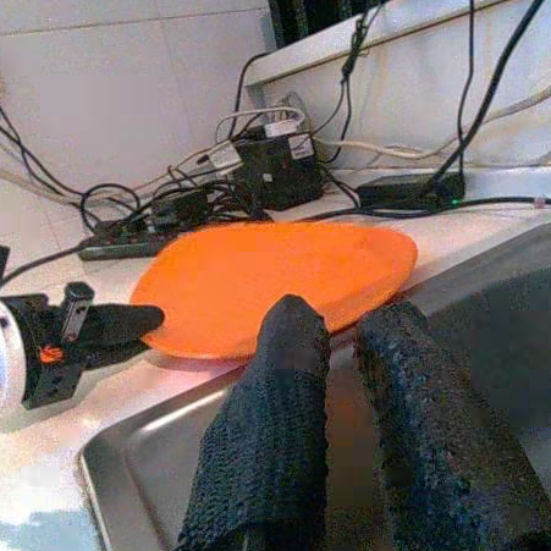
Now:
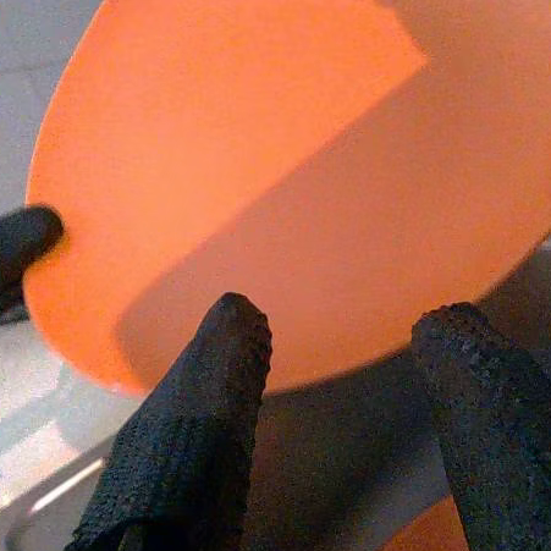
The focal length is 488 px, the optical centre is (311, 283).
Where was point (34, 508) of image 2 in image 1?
[141, 433]
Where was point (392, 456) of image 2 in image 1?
hidden
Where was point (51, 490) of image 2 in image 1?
[156, 420]
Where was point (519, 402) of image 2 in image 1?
on the gripper
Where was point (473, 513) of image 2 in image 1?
on the gripper
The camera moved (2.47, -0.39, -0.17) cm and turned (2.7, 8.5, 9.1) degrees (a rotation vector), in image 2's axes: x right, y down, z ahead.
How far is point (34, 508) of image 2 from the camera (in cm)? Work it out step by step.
Same point in image 1: (141, 433)
Lens distortion: small
Without the rotation = (141, 433) rotated by (-2.7, -8.5, -9.1) degrees = (82, 502)
Shift in x = 82 − 34 = 48 px
Pixels from centre = 82 − 311 = -229 px
Depth = (focal length × move right − pixels from centre × move ahead) / shift = (488 × 2.47 − (-229) × (-0.17)) / 48 = (1205.36 − 38.93) / 48 = 1166.43 / 48 = 24.3 cm
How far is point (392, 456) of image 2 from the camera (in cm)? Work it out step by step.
Same point in image 1: hidden, so can't triangulate
Depth by eye ≈ 37.7 cm
